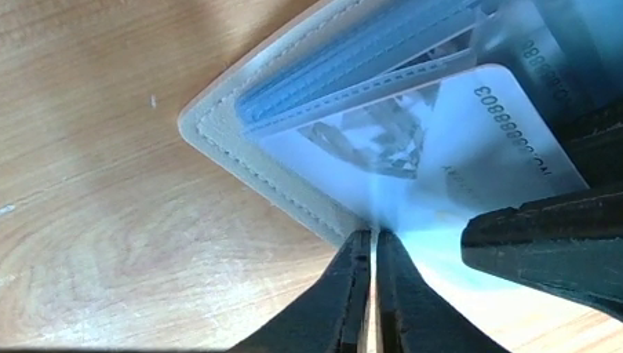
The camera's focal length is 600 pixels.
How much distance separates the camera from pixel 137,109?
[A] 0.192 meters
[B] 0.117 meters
[B] 0.117 meters
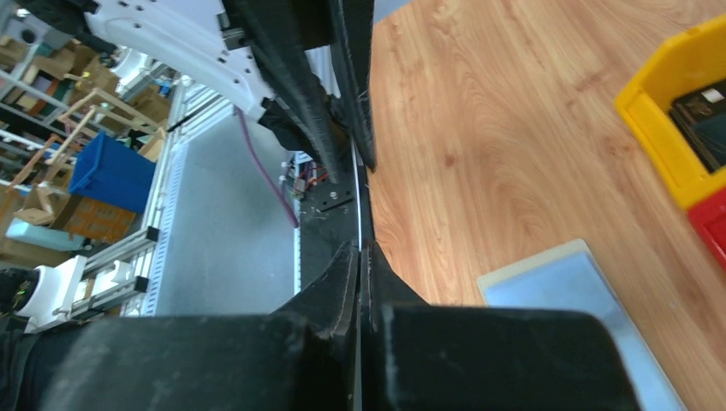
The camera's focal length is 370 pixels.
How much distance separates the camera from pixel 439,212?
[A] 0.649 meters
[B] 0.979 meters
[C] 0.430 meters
[C] 0.430 meters
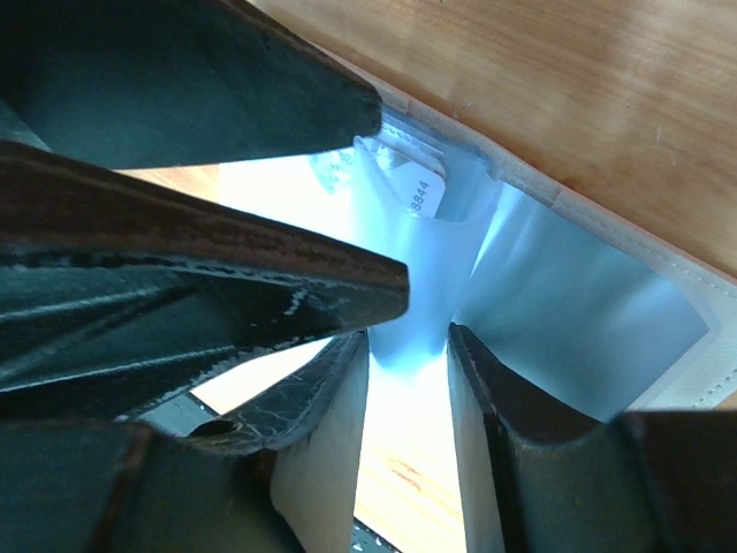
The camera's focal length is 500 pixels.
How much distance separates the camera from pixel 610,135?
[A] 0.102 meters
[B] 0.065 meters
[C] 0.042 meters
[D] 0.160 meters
[A] 0.102 meters
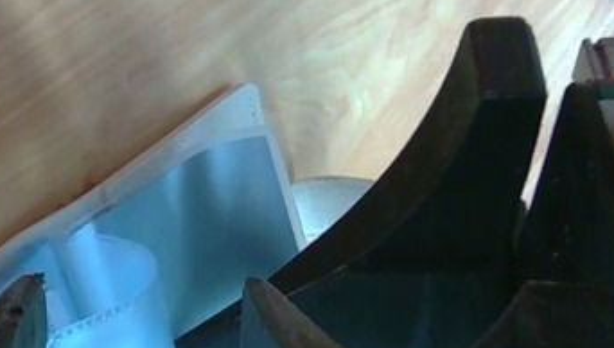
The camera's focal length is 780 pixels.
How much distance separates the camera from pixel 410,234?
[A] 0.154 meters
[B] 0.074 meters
[A] 0.154 meters
